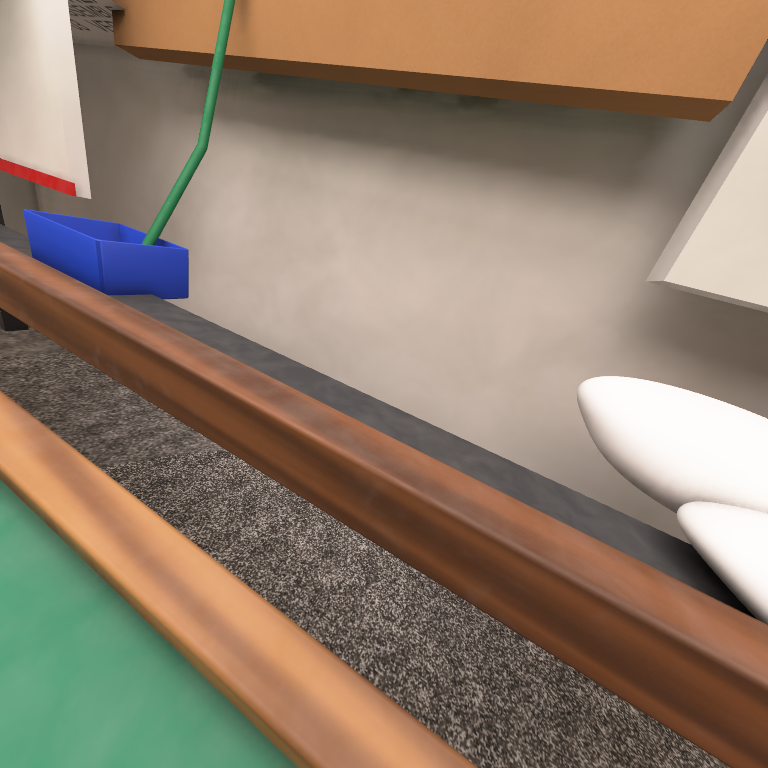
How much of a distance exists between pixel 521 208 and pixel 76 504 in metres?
1.12

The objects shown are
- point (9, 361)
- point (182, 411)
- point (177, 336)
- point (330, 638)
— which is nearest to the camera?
point (182, 411)

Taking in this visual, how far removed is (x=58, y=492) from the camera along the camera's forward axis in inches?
10.73

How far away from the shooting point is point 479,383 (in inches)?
43.43

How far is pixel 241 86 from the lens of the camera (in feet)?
3.84

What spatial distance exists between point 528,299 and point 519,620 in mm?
920

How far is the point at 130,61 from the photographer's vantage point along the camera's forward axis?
1.36m

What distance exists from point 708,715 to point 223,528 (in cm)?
126.7

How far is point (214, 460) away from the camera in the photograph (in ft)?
4.62

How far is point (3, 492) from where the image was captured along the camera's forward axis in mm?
285

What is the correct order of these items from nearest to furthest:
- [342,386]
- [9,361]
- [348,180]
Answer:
1. [342,386]
2. [348,180]
3. [9,361]

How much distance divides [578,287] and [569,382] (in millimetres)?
291

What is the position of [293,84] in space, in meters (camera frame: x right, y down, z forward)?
(-0.321, -1.061, 1.086)

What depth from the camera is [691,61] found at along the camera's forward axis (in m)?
0.55

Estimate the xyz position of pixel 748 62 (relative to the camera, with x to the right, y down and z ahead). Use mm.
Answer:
(624, -551, 525)

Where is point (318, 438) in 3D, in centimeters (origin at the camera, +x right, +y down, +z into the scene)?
(-6.0, 5.0, 28.3)

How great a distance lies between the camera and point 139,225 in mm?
1632

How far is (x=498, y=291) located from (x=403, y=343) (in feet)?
1.25

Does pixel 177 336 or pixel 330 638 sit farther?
pixel 330 638

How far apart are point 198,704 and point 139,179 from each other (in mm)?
2130

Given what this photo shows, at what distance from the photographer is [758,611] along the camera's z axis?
29.8 centimetres

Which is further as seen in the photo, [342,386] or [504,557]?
[342,386]

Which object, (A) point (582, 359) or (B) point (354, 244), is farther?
(B) point (354, 244)
